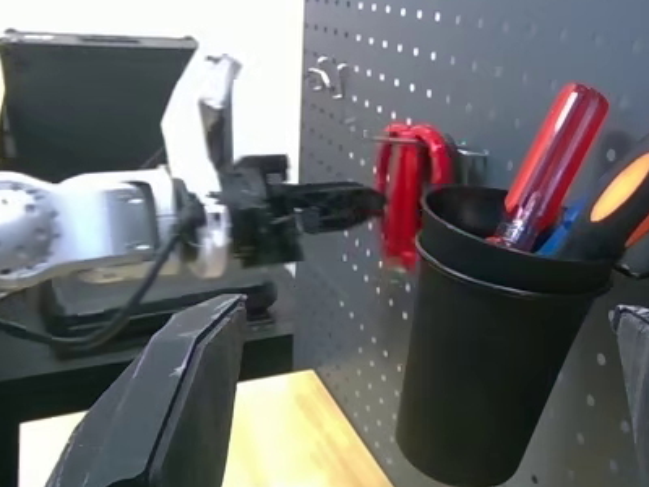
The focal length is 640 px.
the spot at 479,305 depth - 235 millimeters
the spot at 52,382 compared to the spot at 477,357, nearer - The spot at 477,357
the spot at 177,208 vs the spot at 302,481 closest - The spot at 177,208
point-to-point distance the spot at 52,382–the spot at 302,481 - 470 millimeters
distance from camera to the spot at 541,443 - 351 millimeters
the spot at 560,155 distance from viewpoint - 269 millimeters
